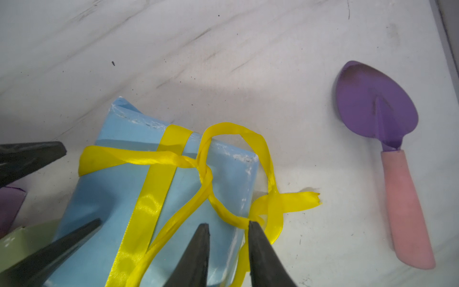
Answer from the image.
**Question:** Would the purple trowel seen at (376,109) be in the half of this photo touching the neighbouring image if the neighbour went on the right?
(A) yes
(B) no
**Answer:** A

**Question:** Sideways bump of the purple trowel seen at (376,109) with the gripper: trailing edge is right or left, camera view?
(A) left
(B) right
**Answer:** A

